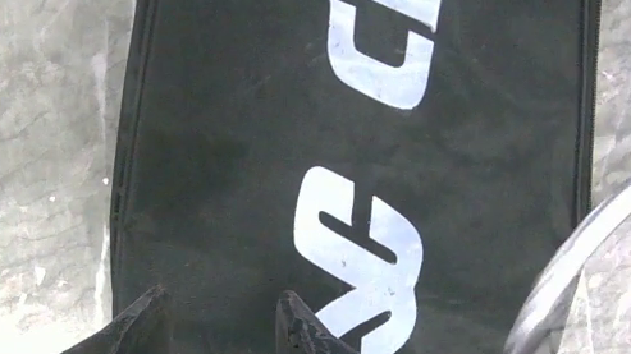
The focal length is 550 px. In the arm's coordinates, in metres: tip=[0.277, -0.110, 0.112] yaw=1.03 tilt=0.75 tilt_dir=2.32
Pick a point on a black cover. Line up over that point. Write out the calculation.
Black cover: at (275, 120)
Where the gripper would land: (178, 235)
Error right in the picture ≈ 0.042 m
Error up in the picture ≈ 0.050 m
Picture right, in the arm's axes = (cos(yaw), sin(yaw)) = (cos(1.03), sin(1.03)) = (0.515, 0.857)
Picture up, in the arm's axes = (-sin(yaw), cos(yaw)) = (-0.857, 0.515)
Move = error right × picture right + error up × picture up = 0.042 × (0.515, 0.857) + 0.050 × (-0.857, 0.515) = (-0.021, 0.062) m
New position = tip + move = (0.277, -0.110) + (-0.021, 0.062) = (0.256, -0.048) m
Distance to move = √((-0.021)² + 0.062²) = 0.065 m
Lined up already (within 0.02 m)? 0.065 ≥ 0.02, so no
